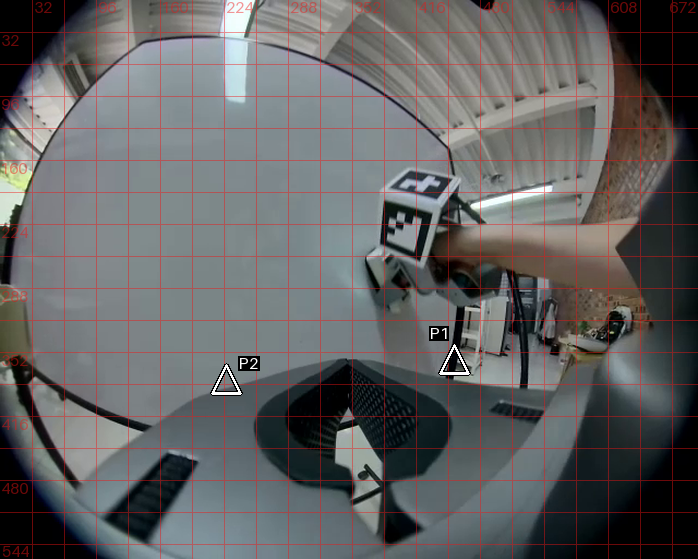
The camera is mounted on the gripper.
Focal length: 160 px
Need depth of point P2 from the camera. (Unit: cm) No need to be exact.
19 cm

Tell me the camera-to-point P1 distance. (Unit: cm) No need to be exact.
44 cm

